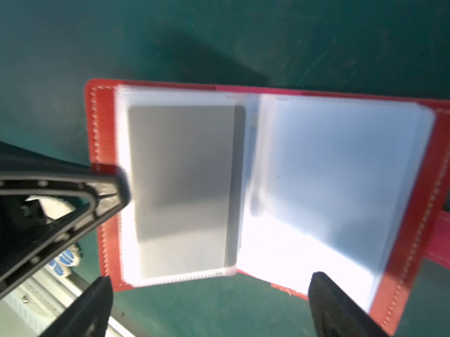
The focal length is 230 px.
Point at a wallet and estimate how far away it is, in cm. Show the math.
Location: (283, 184)
Opposite edges: (267, 281), (281, 89)
Size in pixels = sqrt((281 - 267)**2 + (281 - 89)**2) = 193 px
Actual size ~ 10.1 cm
Depth = focal length * actual size / size in pixels = 230 * 10.1 / 193 = 12.0 cm
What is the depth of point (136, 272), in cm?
11.9
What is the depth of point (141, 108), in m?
0.100
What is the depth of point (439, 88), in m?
0.088
